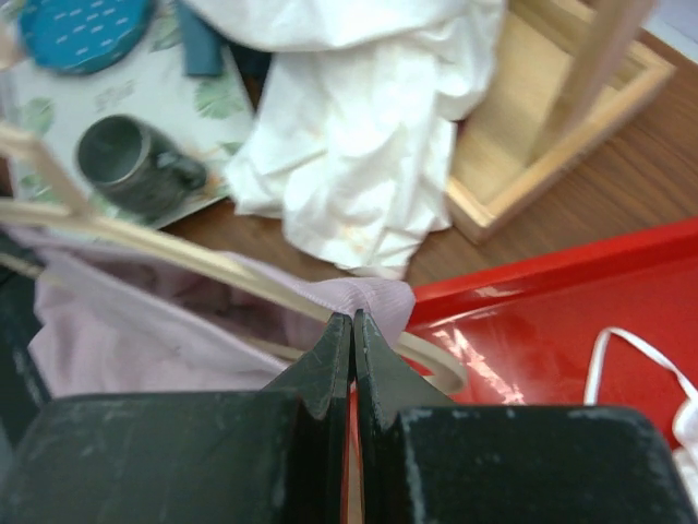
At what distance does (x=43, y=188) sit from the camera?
0.53 metres

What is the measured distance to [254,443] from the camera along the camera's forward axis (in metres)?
0.03

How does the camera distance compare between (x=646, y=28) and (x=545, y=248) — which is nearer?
(x=545, y=248)

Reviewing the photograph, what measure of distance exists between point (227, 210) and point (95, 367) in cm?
21.5

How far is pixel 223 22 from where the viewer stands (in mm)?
308

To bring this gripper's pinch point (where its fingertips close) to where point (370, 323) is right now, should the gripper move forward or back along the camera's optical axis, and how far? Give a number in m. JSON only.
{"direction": "back", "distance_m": 0.022}

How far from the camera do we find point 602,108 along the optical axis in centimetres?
38.7

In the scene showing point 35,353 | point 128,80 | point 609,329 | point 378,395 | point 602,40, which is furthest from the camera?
point 128,80

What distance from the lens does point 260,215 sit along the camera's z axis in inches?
17.97

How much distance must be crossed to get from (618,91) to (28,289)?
2.244 feet

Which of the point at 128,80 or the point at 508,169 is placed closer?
the point at 508,169

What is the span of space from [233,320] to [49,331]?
0.766 ft

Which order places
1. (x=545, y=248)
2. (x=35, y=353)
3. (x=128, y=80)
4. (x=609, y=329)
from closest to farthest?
(x=609, y=329)
(x=545, y=248)
(x=35, y=353)
(x=128, y=80)

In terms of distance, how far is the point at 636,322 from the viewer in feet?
1.25

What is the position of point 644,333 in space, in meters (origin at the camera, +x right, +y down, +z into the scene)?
(0.255, 0.058, 0.378)

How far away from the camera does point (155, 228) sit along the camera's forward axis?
47.6cm

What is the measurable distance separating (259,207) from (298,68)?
5.48 inches

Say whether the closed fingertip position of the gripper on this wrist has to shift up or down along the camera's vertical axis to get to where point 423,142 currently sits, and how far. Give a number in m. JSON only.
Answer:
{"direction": "up", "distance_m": 0.130}

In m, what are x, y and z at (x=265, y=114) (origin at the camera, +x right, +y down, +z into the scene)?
(-0.092, -0.154, 0.427)

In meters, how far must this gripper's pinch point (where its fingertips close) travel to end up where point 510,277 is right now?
0.23

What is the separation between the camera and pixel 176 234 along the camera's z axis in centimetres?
48.7

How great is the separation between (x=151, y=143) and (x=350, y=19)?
0.22 metres

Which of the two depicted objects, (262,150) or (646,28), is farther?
(646,28)

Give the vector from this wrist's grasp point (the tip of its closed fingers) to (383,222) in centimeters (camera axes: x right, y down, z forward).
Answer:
(2.7, -6.4, 27.3)

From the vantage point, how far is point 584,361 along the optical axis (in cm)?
38.0

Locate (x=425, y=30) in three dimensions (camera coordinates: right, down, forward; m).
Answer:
(0.057, -0.198, 0.353)

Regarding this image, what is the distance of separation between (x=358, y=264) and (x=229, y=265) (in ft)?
0.78
